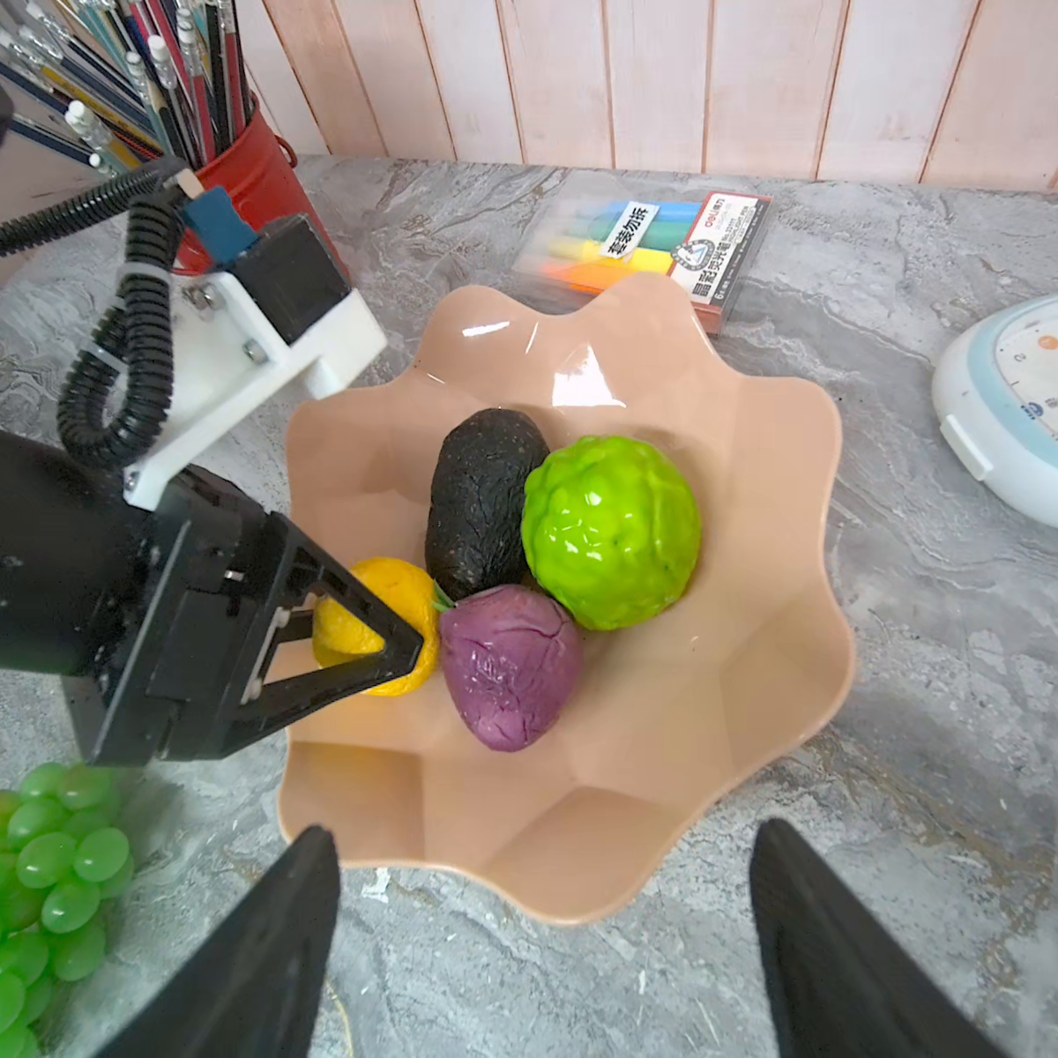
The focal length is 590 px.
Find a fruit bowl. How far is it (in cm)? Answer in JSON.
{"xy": [710, 689], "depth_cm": 22.3}
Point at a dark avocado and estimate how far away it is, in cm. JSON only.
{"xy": [492, 453], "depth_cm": 25.9}
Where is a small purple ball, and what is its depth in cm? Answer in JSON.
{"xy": [510, 633], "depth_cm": 21.8}
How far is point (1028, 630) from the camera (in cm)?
23.7
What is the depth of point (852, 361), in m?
0.31
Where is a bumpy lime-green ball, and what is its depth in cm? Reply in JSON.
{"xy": [609, 531], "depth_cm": 21.2}
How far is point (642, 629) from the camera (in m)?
0.26
